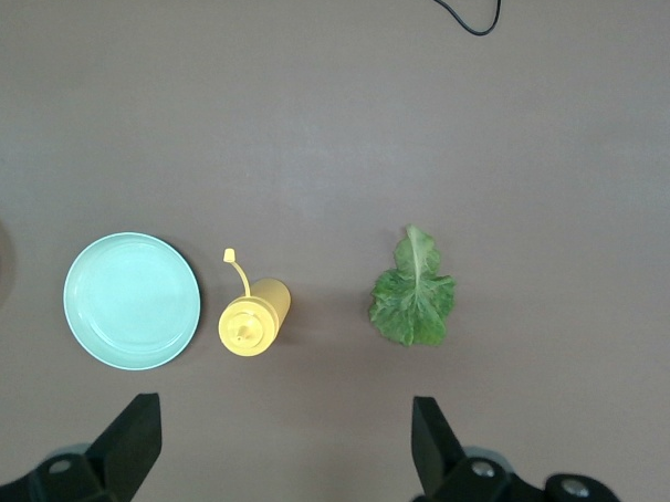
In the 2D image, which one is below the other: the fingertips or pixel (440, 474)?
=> pixel (440, 474)
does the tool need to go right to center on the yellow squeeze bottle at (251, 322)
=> no
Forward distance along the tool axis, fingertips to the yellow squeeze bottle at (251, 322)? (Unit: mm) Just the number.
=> 282
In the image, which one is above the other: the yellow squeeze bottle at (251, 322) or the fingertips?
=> the yellow squeeze bottle at (251, 322)
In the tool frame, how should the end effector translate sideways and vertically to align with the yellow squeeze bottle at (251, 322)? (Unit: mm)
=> 57 left, 47 down
